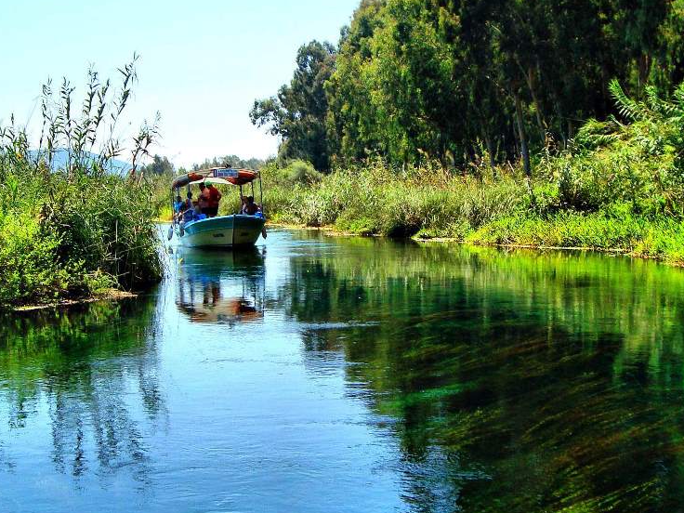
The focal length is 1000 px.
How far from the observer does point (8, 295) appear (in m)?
16.8

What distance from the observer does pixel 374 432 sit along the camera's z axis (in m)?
8.86

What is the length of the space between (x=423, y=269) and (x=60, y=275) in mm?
10082

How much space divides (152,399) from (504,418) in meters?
3.68

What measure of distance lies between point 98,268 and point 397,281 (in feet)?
21.8

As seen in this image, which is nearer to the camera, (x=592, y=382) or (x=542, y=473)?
(x=542, y=473)

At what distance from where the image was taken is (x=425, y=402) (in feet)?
32.7

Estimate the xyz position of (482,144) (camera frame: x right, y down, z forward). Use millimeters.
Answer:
(7262, -5776, 51598)

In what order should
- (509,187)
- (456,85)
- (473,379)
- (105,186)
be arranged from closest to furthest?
1. (473,379)
2. (105,186)
3. (509,187)
4. (456,85)

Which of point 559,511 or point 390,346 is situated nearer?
point 559,511

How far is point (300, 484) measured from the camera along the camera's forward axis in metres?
7.43

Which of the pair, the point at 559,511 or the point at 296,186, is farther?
the point at 296,186

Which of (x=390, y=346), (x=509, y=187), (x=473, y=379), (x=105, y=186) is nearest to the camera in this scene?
(x=473, y=379)

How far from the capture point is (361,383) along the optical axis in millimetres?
11044

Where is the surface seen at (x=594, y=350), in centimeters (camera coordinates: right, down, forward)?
(321, 120, 1271)

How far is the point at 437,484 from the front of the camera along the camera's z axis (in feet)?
24.1

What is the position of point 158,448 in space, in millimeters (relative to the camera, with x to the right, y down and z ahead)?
(-1552, 1623, 8459)

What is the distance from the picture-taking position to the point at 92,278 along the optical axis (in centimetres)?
1896

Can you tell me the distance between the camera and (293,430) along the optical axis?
9.01m

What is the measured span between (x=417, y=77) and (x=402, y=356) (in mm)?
35322

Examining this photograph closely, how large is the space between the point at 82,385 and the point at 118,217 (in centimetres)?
908

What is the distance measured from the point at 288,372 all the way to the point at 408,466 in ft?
13.7

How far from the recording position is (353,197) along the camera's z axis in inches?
1858
